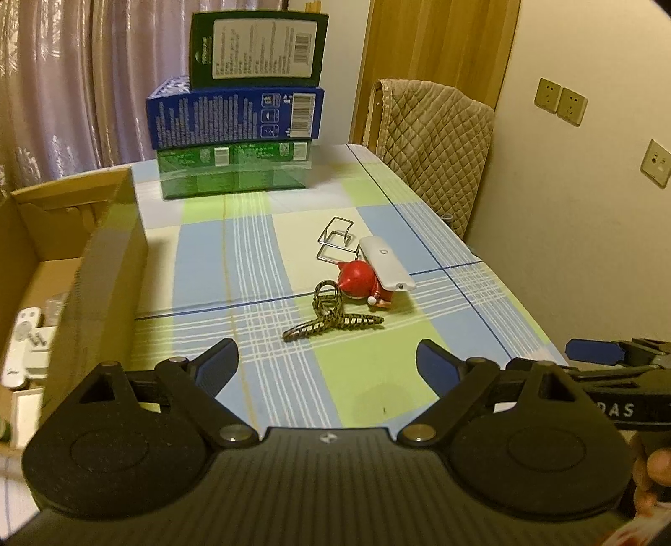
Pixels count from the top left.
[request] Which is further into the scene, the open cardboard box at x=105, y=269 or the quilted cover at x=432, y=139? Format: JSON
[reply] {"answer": "quilted cover"}
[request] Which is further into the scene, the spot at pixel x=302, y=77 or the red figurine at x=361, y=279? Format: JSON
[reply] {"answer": "spot at pixel x=302, y=77"}
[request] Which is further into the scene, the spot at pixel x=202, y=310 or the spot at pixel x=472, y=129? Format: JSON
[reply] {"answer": "spot at pixel x=472, y=129"}
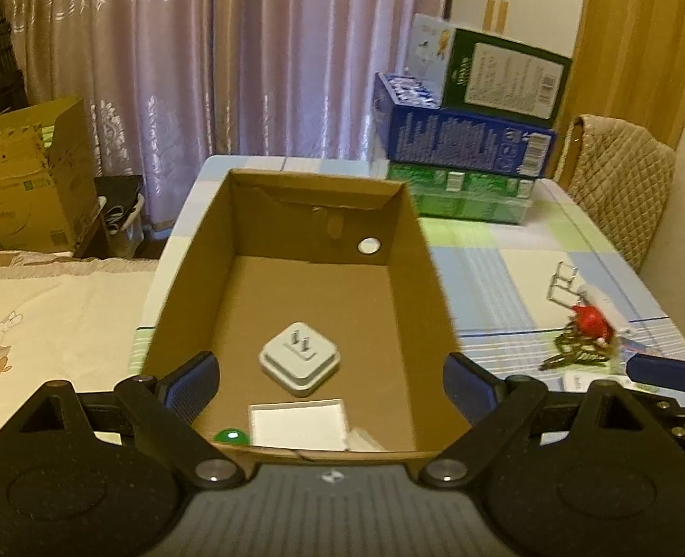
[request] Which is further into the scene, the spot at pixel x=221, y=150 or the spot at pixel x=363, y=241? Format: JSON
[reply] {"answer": "spot at pixel x=221, y=150"}
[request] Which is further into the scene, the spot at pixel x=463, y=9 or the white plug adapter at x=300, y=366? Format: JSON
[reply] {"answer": "spot at pixel x=463, y=9"}
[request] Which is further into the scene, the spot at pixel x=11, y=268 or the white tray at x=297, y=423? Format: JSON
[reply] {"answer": "spot at pixel x=11, y=268"}
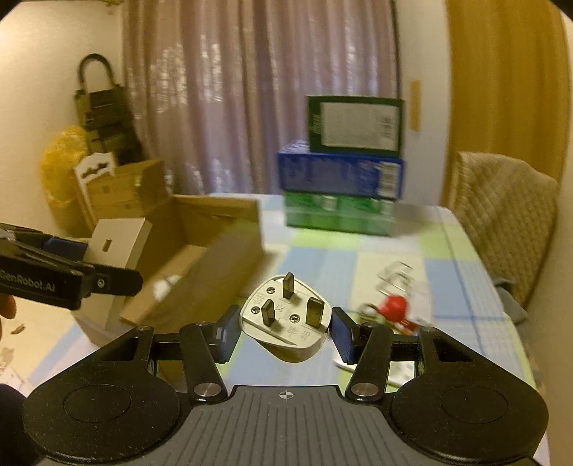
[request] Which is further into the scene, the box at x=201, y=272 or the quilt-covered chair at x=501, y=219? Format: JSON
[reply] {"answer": "quilt-covered chair"}
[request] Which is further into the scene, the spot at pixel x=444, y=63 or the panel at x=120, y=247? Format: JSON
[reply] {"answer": "spot at pixel x=444, y=63"}
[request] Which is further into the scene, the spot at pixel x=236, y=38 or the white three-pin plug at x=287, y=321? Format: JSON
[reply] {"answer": "spot at pixel x=236, y=38"}
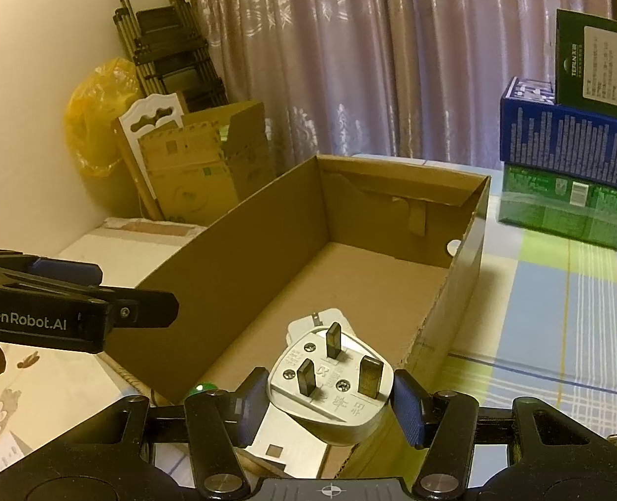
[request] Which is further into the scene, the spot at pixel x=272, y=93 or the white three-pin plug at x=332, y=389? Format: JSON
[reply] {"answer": "spot at pixel x=272, y=93"}
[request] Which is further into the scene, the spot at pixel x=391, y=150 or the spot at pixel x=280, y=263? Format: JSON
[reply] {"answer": "spot at pixel x=391, y=150"}
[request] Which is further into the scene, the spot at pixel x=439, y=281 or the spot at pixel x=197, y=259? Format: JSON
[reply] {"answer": "spot at pixel x=439, y=281"}
